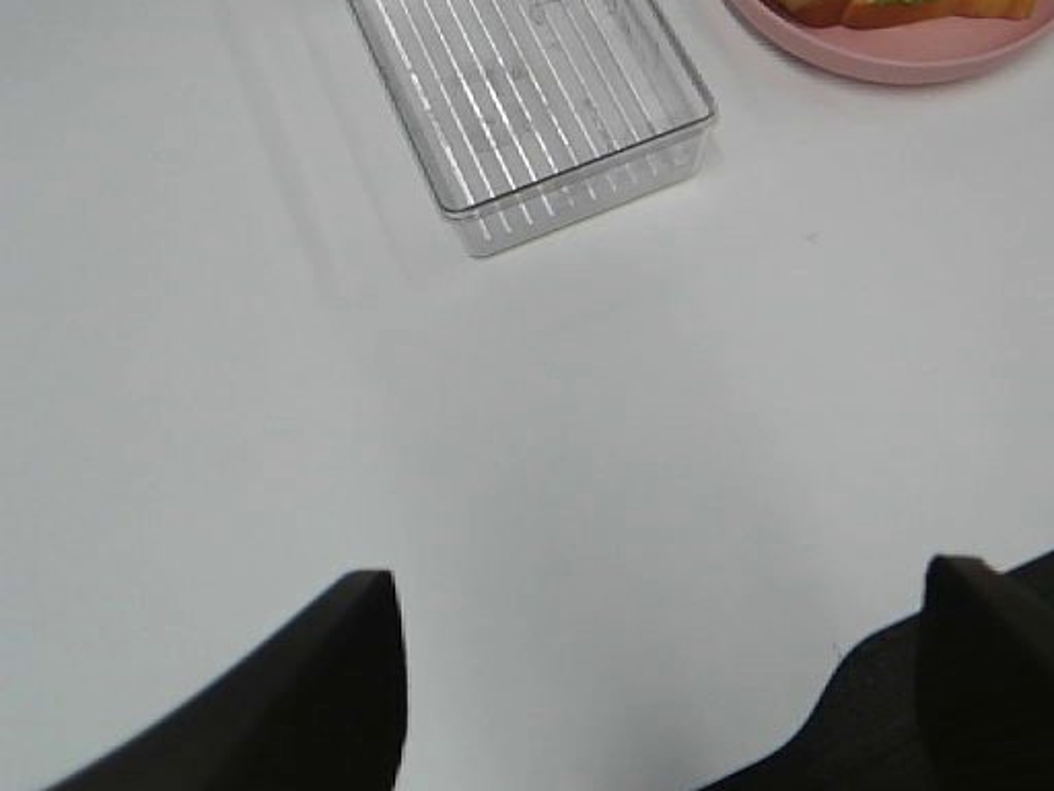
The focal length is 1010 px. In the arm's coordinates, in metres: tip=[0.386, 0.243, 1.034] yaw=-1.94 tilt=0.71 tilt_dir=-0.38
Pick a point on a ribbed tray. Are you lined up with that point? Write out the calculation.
Ribbed tray: pixel (517, 73)
Going straight down, the gripper lands at: (630, 705)
Offset right in the picture ≈ -0.062 m
Offset up in the picture ≈ 0.306 m
Picture right, in the arm's axes = (cos(yaw), sin(yaw)) = (cos(-1.94), sin(-1.94)) = (-0.361, -0.933)
Picture up, in the arm's axes = (-sin(yaw), cos(yaw)) = (0.933, -0.361)
Move = offset right × picture right + offset up × picture up = -0.062 × (-0.361, -0.933) + 0.306 × (0.933, -0.361) = (0.308, -0.053) m
Goal = tip + move = (0.386, 0.243) + (0.308, -0.053) = (0.694, 0.190) m
Distance to move = √(0.308² + (-0.053)²) = 0.313 m
Lined up (within 0.02 m)? 0.313 ≥ 0.02, so no
